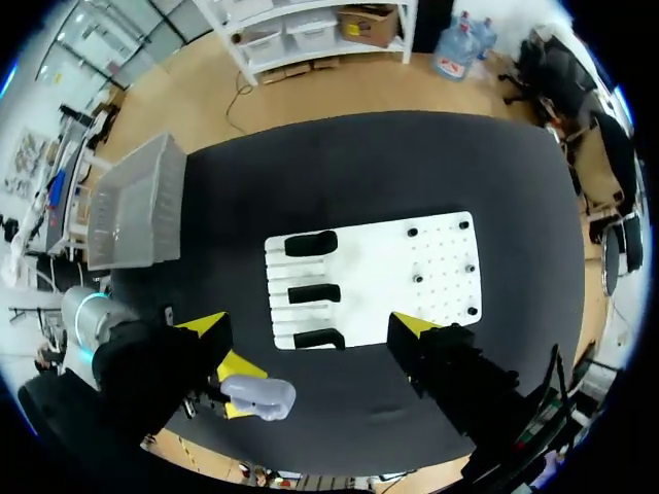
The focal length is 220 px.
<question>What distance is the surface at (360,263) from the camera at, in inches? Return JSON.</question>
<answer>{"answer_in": 10.7}</answer>
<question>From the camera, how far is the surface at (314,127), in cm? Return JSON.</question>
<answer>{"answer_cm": 31.8}</answer>
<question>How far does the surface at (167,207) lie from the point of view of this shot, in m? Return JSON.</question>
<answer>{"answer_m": 0.307}</answer>
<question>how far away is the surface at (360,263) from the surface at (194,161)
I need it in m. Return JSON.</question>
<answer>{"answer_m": 0.360}</answer>
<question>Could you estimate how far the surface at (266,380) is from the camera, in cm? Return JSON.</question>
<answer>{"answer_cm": 12.7}</answer>
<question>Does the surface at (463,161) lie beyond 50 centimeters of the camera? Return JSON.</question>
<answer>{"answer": false}</answer>
